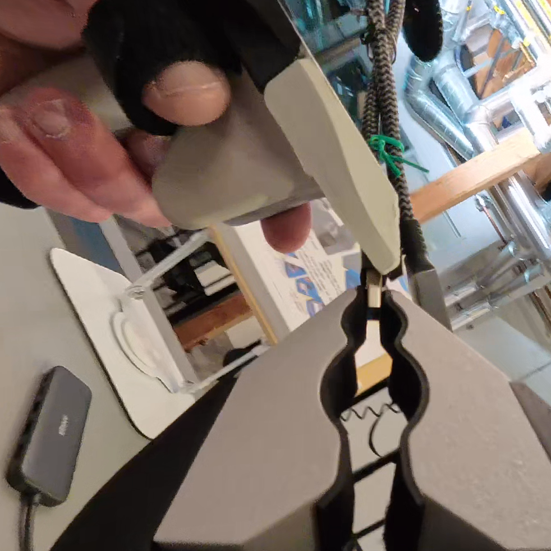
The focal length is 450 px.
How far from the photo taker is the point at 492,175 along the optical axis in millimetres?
2789

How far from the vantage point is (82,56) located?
0.172 m

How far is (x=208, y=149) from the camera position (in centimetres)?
13.8

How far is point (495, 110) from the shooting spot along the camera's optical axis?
3.116 m

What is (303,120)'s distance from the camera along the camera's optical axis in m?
0.121

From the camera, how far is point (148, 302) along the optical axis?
0.696 meters

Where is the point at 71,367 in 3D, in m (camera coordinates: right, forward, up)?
(-0.171, 0.438, -0.086)

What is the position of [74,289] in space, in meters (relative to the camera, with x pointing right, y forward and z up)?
(-0.193, 0.518, -0.021)

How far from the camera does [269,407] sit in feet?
0.284

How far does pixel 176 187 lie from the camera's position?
0.142 metres

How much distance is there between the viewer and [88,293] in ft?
1.782
